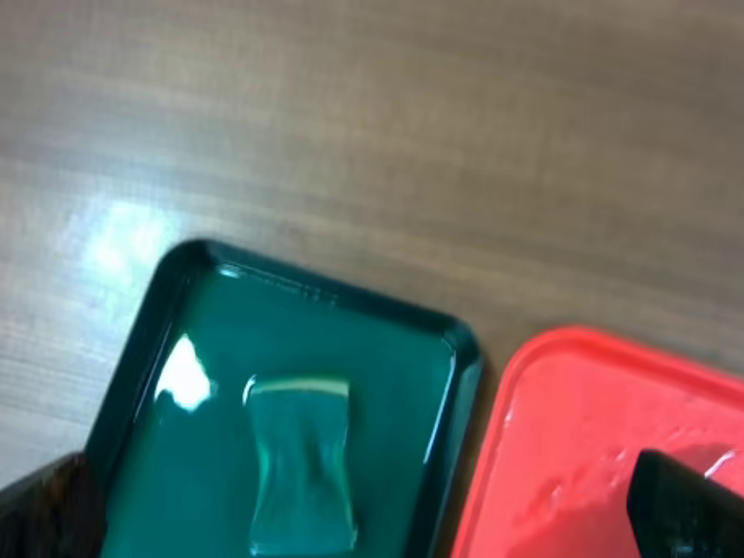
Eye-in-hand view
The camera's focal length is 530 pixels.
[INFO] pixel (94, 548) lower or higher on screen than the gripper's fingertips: lower
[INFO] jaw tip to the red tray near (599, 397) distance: 27.4cm
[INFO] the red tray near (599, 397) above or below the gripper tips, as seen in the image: above
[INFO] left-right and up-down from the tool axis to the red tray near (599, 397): right: 14.4cm, then down: 12.9cm
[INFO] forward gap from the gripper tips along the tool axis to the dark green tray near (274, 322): 21.2cm
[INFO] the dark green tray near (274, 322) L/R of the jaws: left
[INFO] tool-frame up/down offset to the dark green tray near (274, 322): down: 8.6cm
